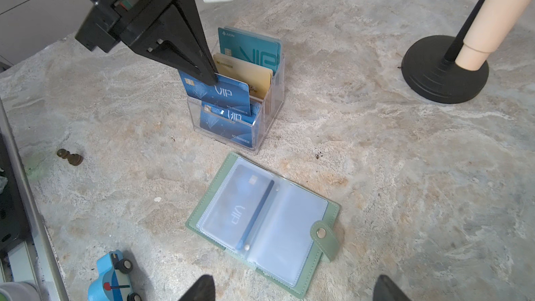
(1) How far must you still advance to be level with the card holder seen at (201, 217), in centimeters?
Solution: roughly 15.6 cm
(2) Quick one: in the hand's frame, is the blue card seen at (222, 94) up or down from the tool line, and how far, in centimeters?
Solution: 2.8 cm up
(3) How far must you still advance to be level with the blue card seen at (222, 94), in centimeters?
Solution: roughly 21.5 cm
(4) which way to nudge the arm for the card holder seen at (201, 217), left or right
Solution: left
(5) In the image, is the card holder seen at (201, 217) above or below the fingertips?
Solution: above
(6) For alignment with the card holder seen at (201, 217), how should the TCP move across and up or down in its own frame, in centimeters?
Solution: 10.3 cm left, 9.6 cm down
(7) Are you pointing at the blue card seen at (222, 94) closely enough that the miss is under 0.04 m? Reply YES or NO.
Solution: NO
